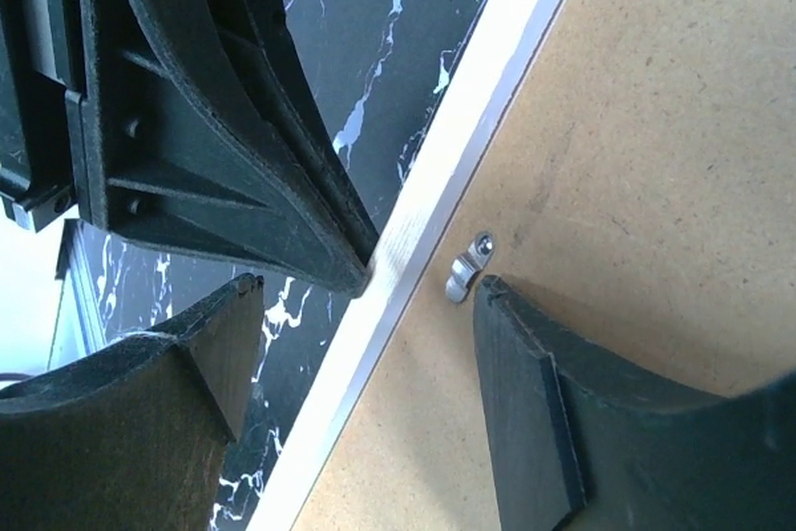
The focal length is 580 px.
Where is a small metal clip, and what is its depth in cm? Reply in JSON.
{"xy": [469, 264], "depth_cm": 16.0}
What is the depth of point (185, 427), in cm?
9.1
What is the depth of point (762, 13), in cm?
10.7
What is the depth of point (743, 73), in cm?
10.9
